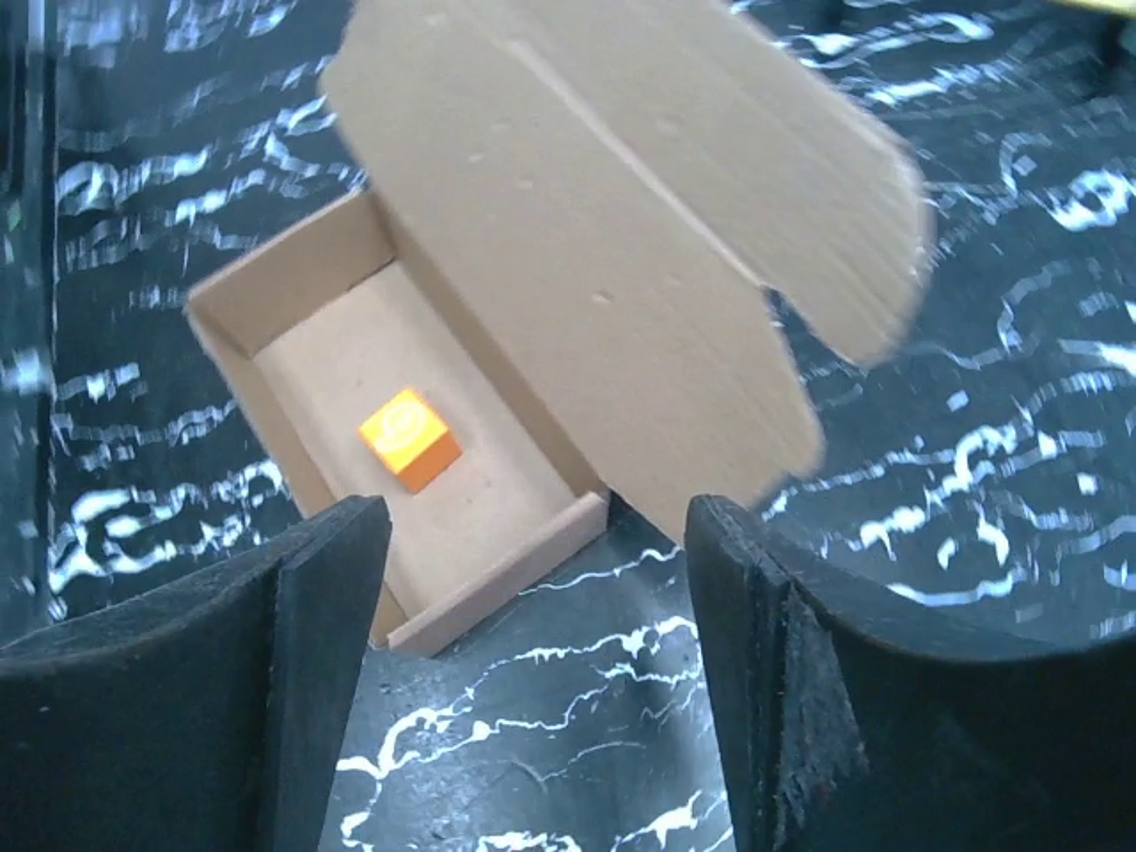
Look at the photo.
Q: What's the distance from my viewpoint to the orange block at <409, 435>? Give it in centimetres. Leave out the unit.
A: 28.7
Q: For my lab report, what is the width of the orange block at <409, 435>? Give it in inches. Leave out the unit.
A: 1.5
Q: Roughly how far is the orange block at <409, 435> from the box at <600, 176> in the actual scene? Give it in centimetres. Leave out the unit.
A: 12.8
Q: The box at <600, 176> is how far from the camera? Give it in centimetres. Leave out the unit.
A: 23.1
